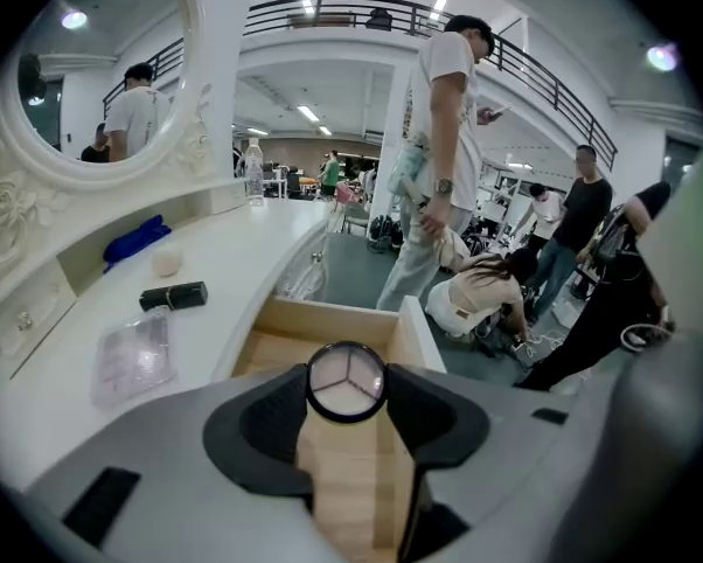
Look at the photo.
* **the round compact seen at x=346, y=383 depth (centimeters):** 9.4
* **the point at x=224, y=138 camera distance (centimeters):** 46.1
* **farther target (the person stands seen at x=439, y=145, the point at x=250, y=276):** person stands seen at x=439, y=145
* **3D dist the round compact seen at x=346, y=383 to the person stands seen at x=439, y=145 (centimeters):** 60.1
